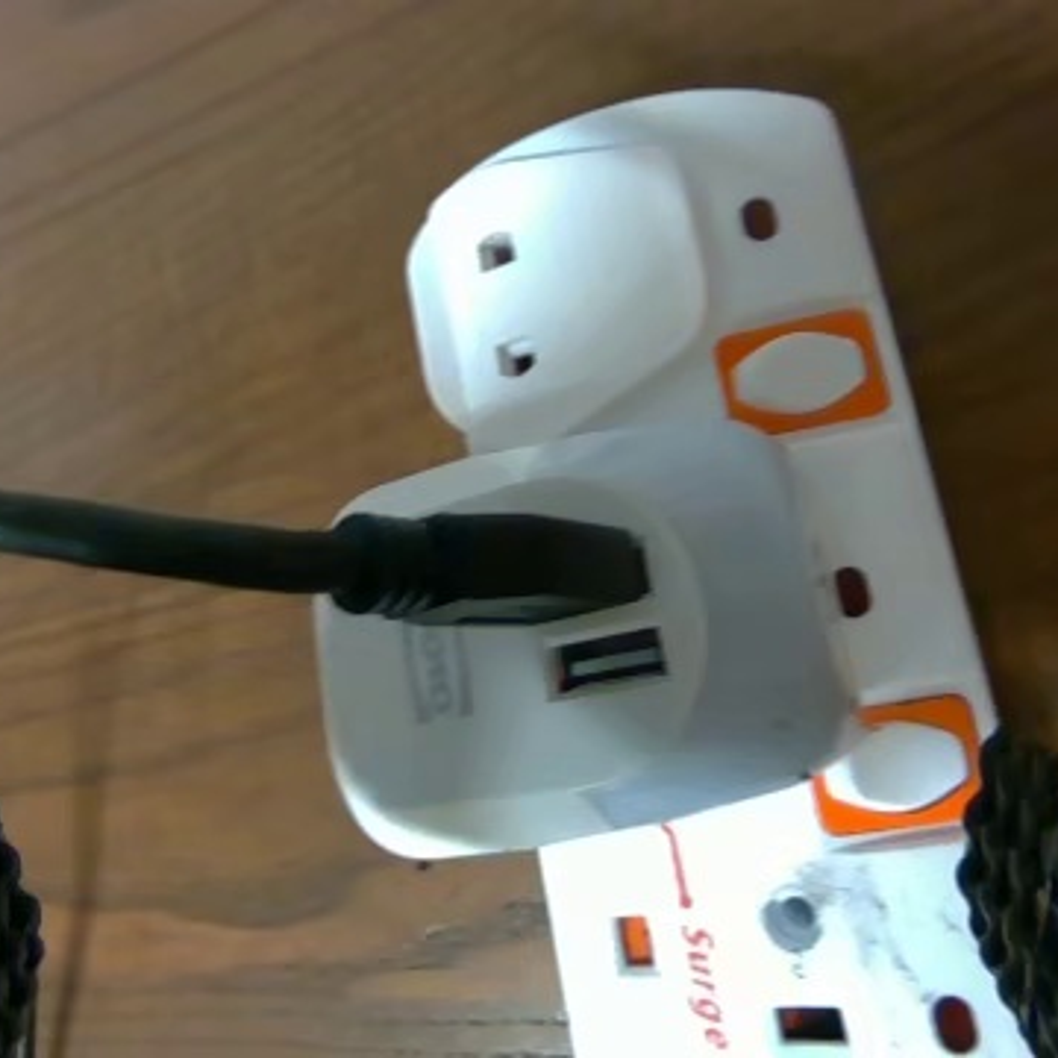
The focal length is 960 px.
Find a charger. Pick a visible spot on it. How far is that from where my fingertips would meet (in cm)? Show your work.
Where the fingertips would meet: pixel (462, 874), depth ≈ 9.5 cm
Charger: pixel (527, 736), depth ≈ 11.1 cm
Ahead = object depth - fingertip depth = 11.1 - 9.5 = 1.6 cm
Right of the fingertips ≈ 0.8 cm
Down from the fingertips ≈ -1.0 cm
Straight-line distance = sqrt(ahead^2 + right^2 + down^2) = sqrt(1.6^2 + 0.8^2 + (-1.0)^2) = 2.0 cm
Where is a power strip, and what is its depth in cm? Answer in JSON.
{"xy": [645, 289], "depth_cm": 14.0}
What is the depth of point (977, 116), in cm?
14.6
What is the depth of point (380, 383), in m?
0.195
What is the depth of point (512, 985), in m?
0.171
